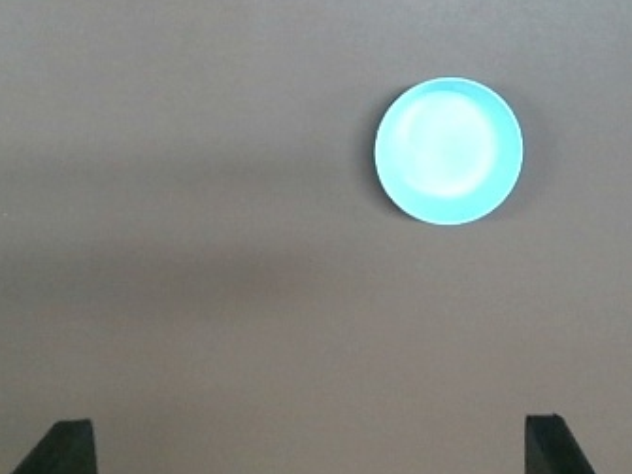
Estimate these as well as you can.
### Point to the blue bowl, then give the depth in centimeters.
(448, 153), 59.6 centimetres

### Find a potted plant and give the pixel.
Not in the image

### Distance of the spot at pixel (248, 242) from the lens in centimeters?
65.1

### The spot at pixel (355, 433) and the spot at pixel (606, 237): distance in centimeters?
28.8

